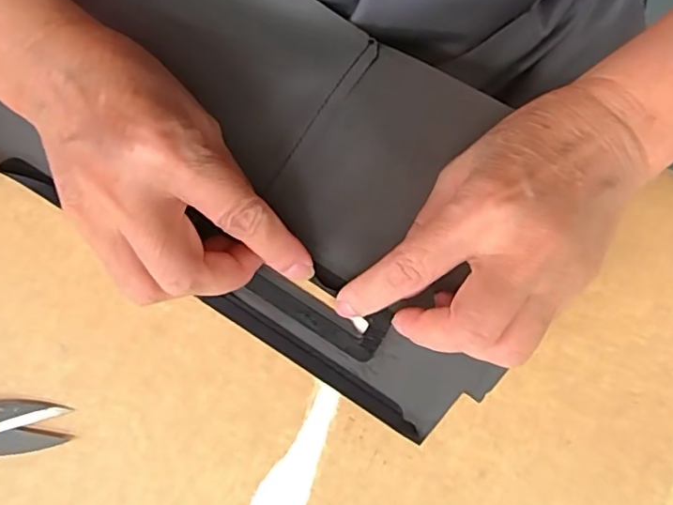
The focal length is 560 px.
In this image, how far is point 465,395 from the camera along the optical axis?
0.863ft

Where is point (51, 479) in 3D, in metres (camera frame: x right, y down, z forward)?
(-0.129, 0.102, 0.255)

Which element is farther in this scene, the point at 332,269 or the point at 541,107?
the point at 332,269

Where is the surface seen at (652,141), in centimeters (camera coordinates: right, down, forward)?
(13.4, -4.7, 23.6)

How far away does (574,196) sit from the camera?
22.2 centimetres

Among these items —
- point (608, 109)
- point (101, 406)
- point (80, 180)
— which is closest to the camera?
point (80, 180)

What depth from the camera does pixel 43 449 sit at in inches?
10.06

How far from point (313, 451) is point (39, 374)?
13.3 centimetres

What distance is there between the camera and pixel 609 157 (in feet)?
0.76

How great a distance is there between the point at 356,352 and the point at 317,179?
0.09m

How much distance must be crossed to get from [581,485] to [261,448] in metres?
0.14

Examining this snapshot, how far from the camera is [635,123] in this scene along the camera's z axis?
0.23 metres

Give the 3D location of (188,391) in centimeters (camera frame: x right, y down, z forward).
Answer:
(-6.9, 6.5, 26.2)

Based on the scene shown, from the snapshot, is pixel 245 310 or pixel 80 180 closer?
pixel 80 180

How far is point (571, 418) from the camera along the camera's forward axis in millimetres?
261

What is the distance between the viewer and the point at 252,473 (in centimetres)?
25.7

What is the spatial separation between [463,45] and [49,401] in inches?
11.69

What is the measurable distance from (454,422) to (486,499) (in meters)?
0.04

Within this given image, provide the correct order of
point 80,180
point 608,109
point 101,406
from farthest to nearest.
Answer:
point 101,406 > point 608,109 > point 80,180

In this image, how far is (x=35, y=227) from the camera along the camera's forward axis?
0.895ft

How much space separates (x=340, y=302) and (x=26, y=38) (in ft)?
0.57

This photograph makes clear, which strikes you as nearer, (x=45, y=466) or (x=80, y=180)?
(x=80, y=180)

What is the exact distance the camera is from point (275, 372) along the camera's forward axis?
263 mm
